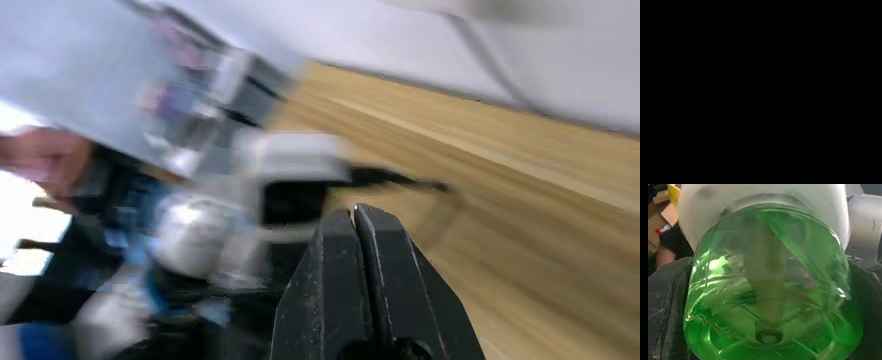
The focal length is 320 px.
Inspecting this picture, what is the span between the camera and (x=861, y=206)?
27.7 centimetres

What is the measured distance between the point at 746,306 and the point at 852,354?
0.036 metres

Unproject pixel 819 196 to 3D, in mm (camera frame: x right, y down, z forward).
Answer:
(16, -23, 98)

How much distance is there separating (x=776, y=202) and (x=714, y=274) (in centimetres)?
3.0

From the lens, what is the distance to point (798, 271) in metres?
0.074

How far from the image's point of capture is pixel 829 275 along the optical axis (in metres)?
0.077

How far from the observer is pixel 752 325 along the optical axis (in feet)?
0.249

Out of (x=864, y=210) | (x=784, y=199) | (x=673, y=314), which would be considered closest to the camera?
(x=673, y=314)

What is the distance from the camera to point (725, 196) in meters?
0.099

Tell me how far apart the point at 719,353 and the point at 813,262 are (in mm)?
31

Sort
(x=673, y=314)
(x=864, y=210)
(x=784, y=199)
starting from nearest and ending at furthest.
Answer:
(x=673, y=314) → (x=784, y=199) → (x=864, y=210)

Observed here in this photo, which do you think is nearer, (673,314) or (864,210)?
(673,314)

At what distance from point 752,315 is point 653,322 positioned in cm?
2.2

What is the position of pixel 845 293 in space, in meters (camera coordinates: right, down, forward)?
(0.018, 0.005, 0.076)

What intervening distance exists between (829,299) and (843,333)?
10 millimetres

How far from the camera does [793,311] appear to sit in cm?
7.4

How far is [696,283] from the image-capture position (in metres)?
0.078

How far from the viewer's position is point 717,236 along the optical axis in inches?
3.42

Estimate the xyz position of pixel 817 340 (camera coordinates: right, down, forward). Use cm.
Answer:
(1.2, 1.6, 7.9)

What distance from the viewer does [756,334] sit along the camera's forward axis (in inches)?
3.04

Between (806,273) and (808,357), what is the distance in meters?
0.021

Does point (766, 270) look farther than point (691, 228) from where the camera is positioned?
No

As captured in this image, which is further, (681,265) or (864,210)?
(864,210)
